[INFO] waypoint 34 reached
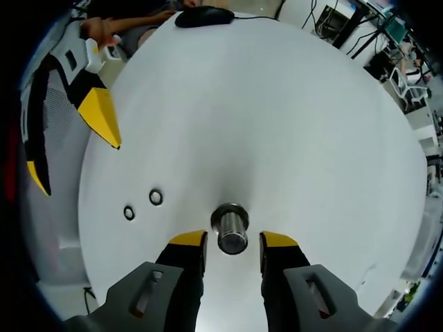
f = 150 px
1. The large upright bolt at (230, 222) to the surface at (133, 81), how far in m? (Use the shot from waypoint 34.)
0.228 m.
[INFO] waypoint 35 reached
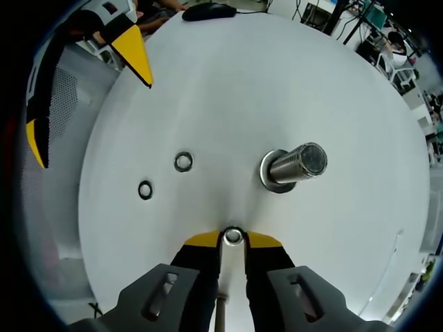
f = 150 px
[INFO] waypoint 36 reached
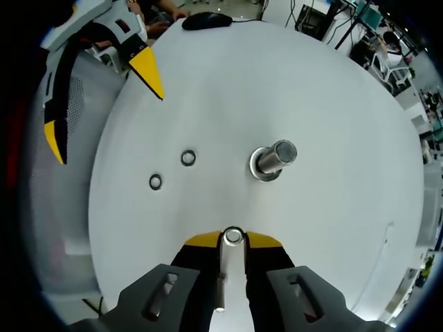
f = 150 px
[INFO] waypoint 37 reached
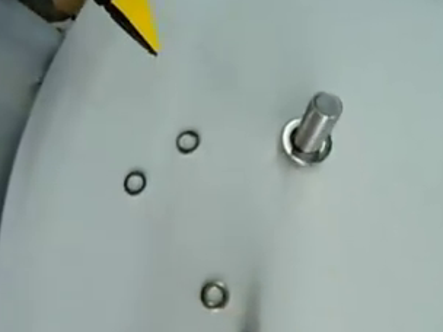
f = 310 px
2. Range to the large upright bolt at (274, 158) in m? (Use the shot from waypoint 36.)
0.101 m.
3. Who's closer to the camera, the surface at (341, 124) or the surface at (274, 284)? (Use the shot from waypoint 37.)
The surface at (274, 284).
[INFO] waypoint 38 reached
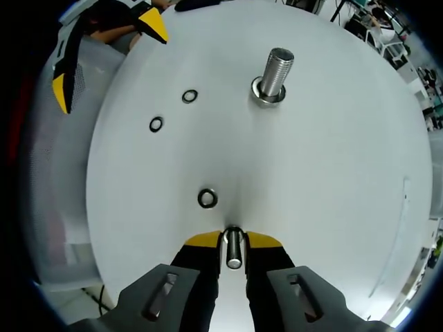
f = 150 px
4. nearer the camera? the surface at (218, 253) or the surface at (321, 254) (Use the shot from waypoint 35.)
The surface at (218, 253).
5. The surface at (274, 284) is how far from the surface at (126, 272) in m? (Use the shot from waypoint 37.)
0.103 m.
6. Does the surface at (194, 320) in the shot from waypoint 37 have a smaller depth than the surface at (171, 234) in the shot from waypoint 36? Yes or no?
No.
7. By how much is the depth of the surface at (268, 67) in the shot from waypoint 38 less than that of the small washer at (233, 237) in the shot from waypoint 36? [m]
0.027 m.
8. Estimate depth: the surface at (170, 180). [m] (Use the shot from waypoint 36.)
0.157 m.
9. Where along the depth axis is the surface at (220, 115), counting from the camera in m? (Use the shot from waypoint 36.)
0.169 m.
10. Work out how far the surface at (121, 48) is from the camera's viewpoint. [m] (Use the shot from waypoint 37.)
0.267 m.
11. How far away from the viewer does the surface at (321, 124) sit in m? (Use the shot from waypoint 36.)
0.171 m.
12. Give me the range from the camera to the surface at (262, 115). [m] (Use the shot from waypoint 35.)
0.137 m.
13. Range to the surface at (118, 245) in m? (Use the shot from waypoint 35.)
0.118 m.
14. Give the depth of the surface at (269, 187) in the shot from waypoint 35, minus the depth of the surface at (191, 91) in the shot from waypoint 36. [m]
-0.064 m.
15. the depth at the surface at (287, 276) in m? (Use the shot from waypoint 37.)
0.192 m.
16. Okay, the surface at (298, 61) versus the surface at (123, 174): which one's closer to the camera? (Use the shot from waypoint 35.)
The surface at (123, 174).
